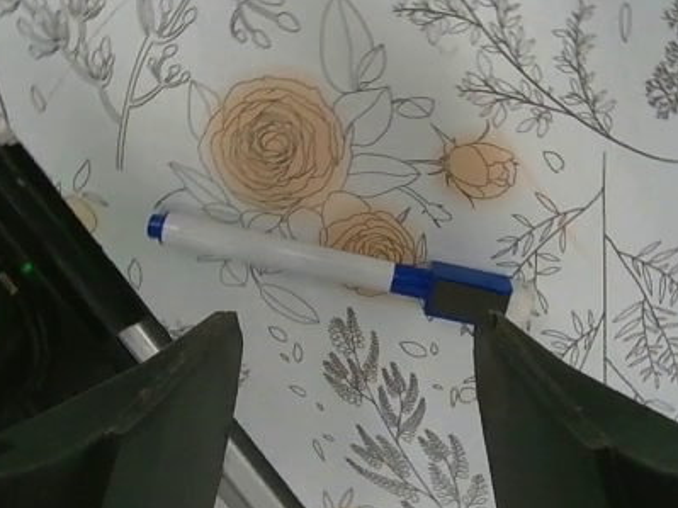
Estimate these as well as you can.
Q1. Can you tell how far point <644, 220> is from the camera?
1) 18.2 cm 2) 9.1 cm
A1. 1) 18.2 cm

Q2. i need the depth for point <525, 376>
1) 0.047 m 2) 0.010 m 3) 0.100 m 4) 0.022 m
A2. 3) 0.100 m

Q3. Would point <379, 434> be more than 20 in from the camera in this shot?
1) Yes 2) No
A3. 2) No

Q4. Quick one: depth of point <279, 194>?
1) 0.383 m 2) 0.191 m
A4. 2) 0.191 m

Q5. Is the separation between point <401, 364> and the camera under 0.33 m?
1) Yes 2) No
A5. 1) Yes

